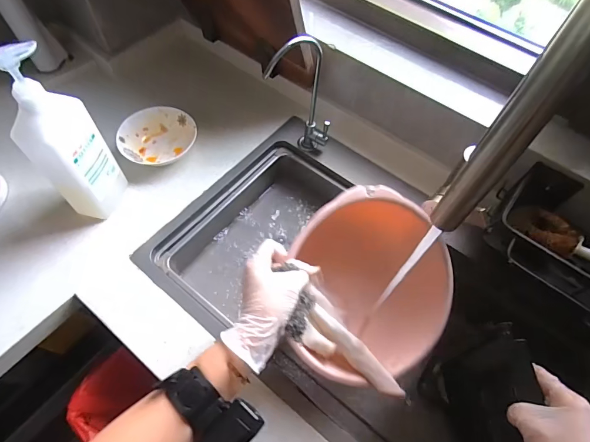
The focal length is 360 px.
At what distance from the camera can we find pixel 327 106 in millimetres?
714

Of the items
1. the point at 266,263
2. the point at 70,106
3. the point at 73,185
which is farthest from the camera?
the point at 73,185

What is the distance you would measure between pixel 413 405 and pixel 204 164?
588 mm

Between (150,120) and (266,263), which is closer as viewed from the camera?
(266,263)

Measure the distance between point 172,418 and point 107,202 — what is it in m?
0.42

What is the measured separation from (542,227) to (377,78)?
35.9cm

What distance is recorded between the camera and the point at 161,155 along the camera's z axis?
69.8 cm

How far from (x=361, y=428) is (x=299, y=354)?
312mm

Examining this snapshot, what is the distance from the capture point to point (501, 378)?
0.62 meters

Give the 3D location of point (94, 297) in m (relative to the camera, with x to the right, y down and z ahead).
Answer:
(-0.311, 0.118, 0.562)

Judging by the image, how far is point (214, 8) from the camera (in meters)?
0.69

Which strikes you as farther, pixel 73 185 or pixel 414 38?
pixel 414 38

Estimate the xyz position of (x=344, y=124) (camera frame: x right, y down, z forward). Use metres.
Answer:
(0.098, -0.191, 0.717)

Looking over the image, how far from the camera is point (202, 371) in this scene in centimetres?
34.6

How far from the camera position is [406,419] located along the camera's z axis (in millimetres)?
641

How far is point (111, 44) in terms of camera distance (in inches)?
30.51

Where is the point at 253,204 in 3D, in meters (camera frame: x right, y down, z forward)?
(-0.086, -0.035, 0.756)

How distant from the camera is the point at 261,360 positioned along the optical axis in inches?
14.44

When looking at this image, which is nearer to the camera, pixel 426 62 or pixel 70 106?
pixel 70 106

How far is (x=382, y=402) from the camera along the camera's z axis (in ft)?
2.16

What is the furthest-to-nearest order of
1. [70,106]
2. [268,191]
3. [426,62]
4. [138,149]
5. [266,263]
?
[268,191], [138,149], [426,62], [70,106], [266,263]

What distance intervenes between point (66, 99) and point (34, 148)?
0.08 m

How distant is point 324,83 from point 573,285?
1.722 feet
